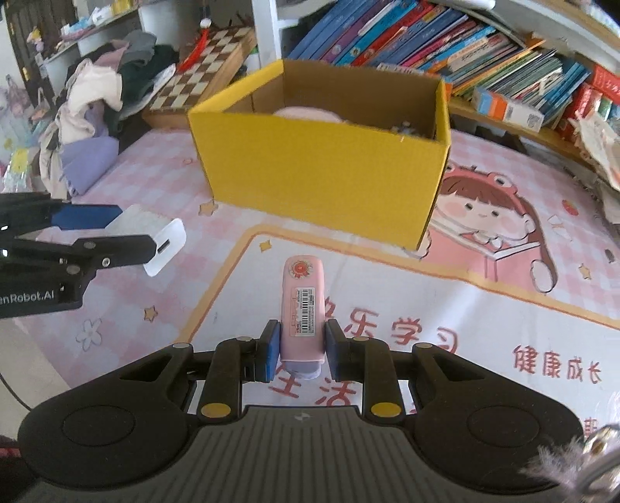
how far is the pink correction-tape-like case at (303,305) from point (451,222) in real life
Round it. Spell it out.
=> twenty-three centimetres
Which is nearest the camera out of the pink correction-tape-like case at (303,305) and point (387,386)?
=> point (387,386)
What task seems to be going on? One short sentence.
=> A robot gripper is holding a pink item, perhaps to put it in the yellow box.
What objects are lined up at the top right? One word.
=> Books
Depth check: which is nearer the camera, point (131,214) or point (495,184)?
=> point (131,214)
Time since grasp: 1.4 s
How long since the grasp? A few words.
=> 1.4 seconds
what is distance of point (438,362) to the camera
Round it. Spell it out.
=> eight centimetres
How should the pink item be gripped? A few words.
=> Gently, by both sides
